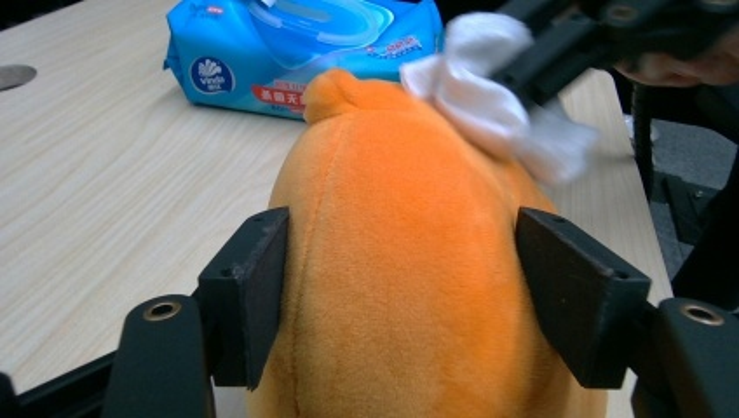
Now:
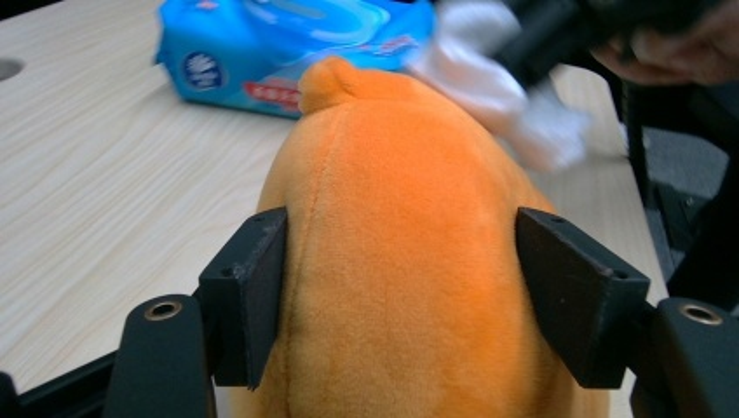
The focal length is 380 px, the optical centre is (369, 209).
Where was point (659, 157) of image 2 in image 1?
[668, 149]
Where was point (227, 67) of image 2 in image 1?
[235, 71]
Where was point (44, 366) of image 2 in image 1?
[69, 366]
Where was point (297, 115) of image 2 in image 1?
[304, 119]
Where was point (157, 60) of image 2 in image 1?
[166, 65]
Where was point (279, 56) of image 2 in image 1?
[286, 60]
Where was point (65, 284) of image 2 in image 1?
[85, 287]
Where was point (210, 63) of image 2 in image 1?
[217, 68]
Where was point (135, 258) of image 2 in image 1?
[151, 261]
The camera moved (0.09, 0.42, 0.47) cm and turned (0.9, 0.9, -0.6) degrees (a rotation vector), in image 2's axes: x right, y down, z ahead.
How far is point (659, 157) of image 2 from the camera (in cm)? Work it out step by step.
In image 1: (668, 149)
Lens distortion: small
With the camera's turn undone = (668, 149) rotated by (-0.9, -0.9, 0.6) degrees = (658, 159)
Disparity in y = 159 - 157 = 2 px, too small to triangulate
Estimated depth ≈ 141.7 cm
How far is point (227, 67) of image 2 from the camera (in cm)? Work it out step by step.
In image 1: (235, 71)
Lens distortion: small
With the camera's turn undone = (235, 71) rotated by (-0.9, -0.9, 0.6) degrees = (230, 76)
Disparity in y = 76 - 67 = 9 px, too small to triangulate
Estimated depth ≈ 26.3 cm
